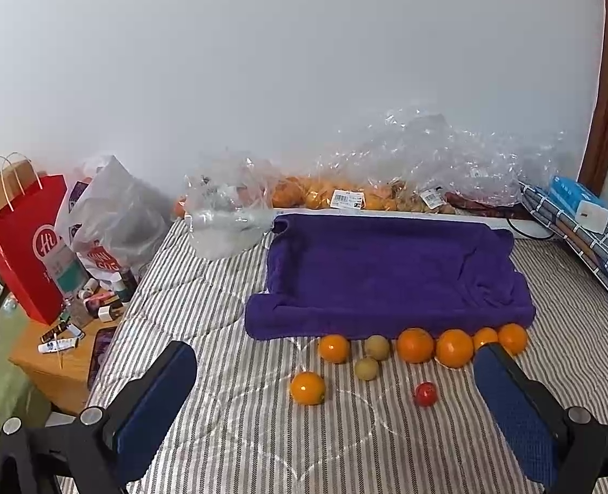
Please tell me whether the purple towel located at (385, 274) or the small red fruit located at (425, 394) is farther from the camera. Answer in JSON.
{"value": "purple towel"}
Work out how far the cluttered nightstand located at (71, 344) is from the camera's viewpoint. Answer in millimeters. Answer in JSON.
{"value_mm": 561}
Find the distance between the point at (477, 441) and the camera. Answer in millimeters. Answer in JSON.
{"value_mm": 251}
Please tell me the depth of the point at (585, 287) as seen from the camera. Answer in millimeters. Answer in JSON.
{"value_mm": 407}
